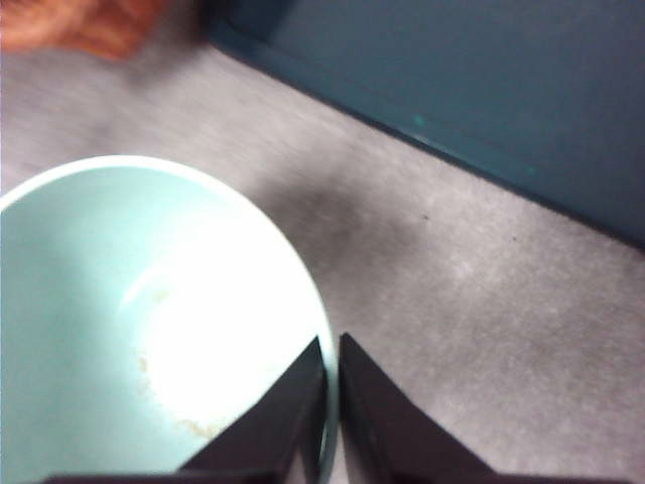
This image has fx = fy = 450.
Camera distance of the spot at pixel <288, 307>?
=> 5.8 in
What's the distance from my viewpoint to the spot at pixel <298, 377>?
=> 3.8 in
Give the depth of the spot at pixel <601, 358> relative to the camera.
=> 6.4 in
please estimate depth for the spot at pixel <24, 364>
=> 5.5 in
At what distance from the camera does the spot at pixel <47, 148> appear?
=> 9.1 in
how about the spot at pixel <296, 106>, is it farther than 13 in from the camera
Answer yes or no.
=> no
depth from camera for the spot at pixel <214, 45>
=> 8.8 in
